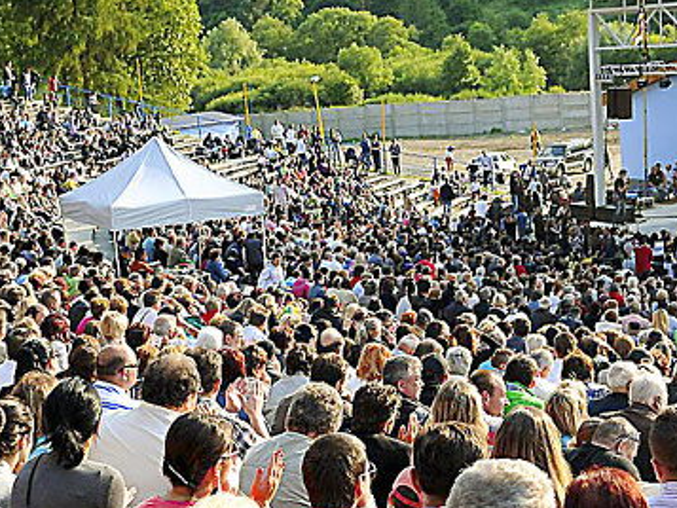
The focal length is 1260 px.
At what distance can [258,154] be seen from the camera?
3196 cm

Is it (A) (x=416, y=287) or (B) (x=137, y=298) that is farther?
(A) (x=416, y=287)

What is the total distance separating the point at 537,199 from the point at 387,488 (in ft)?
70.4

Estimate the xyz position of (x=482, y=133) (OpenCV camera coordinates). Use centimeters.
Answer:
(605, -504, 5264)

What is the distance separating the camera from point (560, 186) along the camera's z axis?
28099 millimetres

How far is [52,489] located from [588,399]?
13.1ft

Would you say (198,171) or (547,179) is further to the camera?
(547,179)

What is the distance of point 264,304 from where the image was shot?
35.2ft

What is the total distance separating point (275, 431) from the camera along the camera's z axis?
19.6 feet

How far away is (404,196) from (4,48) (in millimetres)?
20003

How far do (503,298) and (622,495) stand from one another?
412 inches

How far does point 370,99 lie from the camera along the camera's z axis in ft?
191

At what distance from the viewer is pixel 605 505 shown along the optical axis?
2.63m

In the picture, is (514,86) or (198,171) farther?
(514,86)

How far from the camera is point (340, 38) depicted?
68.2 m

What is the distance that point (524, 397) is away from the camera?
643 centimetres

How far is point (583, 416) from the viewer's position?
5353 millimetres

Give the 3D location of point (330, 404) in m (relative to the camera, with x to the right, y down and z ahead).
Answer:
(-0.03, 0.54, 4.53)

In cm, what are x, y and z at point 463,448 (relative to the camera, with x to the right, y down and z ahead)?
(33, 51, 329)

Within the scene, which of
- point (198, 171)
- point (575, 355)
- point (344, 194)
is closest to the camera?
point (575, 355)

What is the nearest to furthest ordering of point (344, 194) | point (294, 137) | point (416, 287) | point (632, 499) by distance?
point (632, 499) → point (416, 287) → point (344, 194) → point (294, 137)

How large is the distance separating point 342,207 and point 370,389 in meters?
20.1

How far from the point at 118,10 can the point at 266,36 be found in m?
24.1
